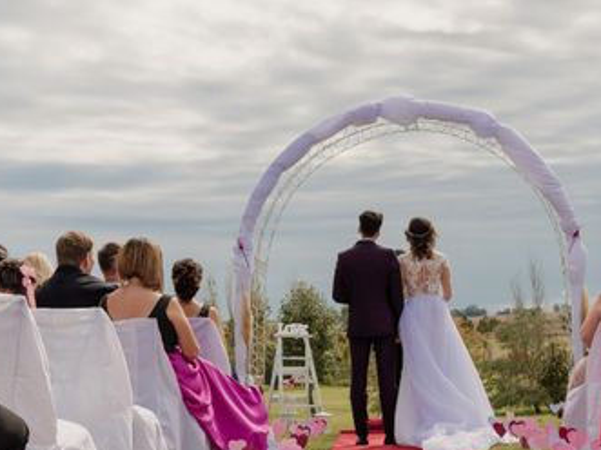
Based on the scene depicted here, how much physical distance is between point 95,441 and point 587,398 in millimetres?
3936

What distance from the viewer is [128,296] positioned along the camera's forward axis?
724 centimetres

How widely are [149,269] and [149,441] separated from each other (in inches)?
46.3

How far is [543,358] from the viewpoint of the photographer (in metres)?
13.7

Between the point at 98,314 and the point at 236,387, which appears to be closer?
the point at 98,314

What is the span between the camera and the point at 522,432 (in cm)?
891

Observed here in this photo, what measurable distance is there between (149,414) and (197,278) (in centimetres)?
205

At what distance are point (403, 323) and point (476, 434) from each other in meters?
1.24

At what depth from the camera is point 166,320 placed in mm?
7258

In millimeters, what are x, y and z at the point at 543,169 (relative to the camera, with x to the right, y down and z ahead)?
(2531, -576, 12497)

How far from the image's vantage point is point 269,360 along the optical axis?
17.7 m

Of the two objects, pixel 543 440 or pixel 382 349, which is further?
pixel 382 349

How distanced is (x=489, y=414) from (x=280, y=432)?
8.39ft

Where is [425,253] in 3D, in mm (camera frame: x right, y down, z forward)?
(1132, 253, 10906)

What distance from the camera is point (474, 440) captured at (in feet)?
33.0

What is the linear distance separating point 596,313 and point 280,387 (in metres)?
5.21

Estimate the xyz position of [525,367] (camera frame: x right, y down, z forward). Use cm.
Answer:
(256, 162, 1374)

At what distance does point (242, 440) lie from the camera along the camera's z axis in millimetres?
7934

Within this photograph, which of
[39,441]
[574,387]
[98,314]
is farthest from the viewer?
[574,387]

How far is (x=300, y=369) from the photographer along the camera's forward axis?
13469mm

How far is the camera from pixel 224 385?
7909 millimetres

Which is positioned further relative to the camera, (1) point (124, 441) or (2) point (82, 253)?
(2) point (82, 253)

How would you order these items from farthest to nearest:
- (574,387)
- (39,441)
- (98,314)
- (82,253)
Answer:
(574,387) → (82,253) → (98,314) → (39,441)
